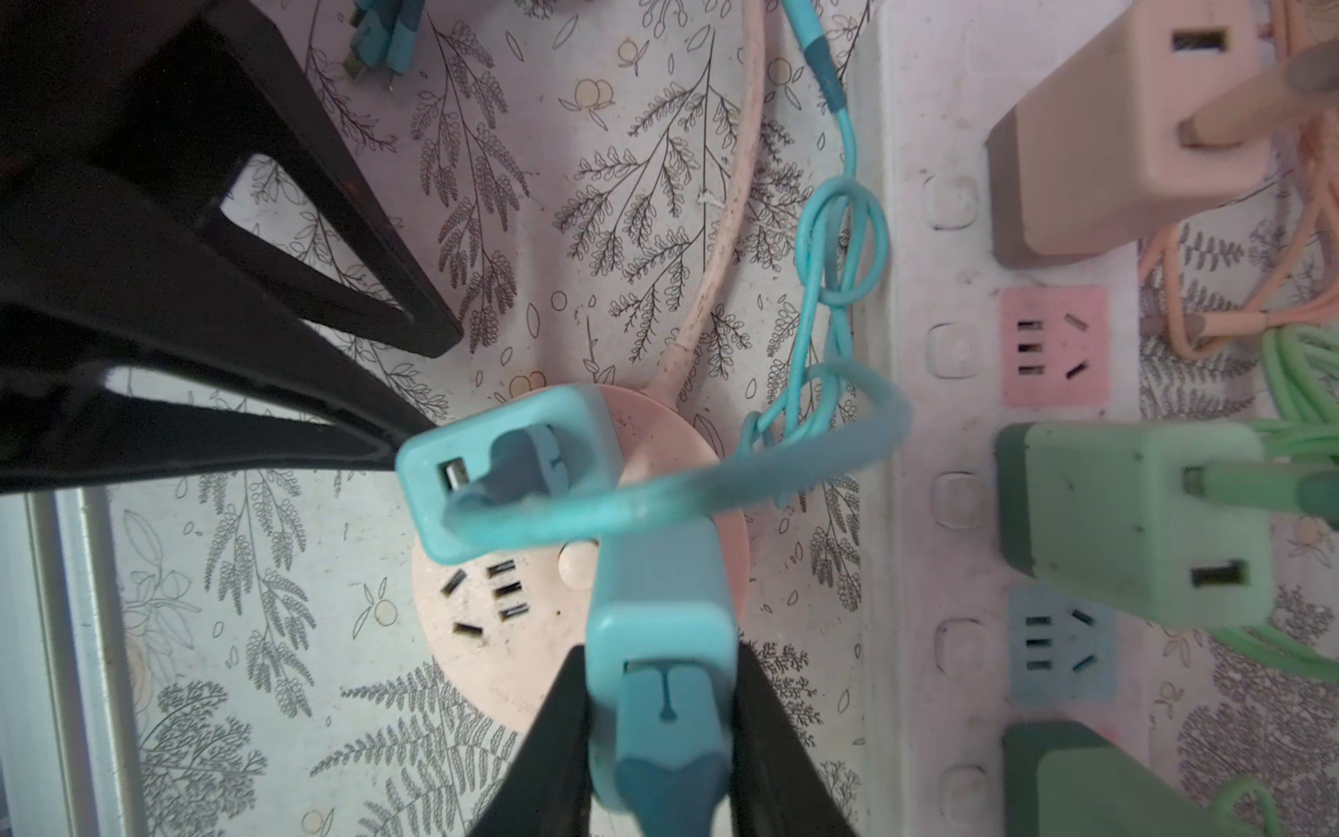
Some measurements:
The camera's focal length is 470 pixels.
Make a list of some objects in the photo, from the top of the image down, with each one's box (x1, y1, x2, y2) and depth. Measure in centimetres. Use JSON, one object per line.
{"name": "white power strip", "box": [846, 0, 1149, 837], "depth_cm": 14.0}
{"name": "pink charger", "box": [987, 0, 1269, 268], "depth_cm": 10.6}
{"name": "round pink power socket", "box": [412, 385, 750, 734], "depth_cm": 13.5}
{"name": "green charger", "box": [996, 422, 1329, 629], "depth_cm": 9.7}
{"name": "green charger", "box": [1004, 721, 1281, 837], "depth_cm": 12.4}

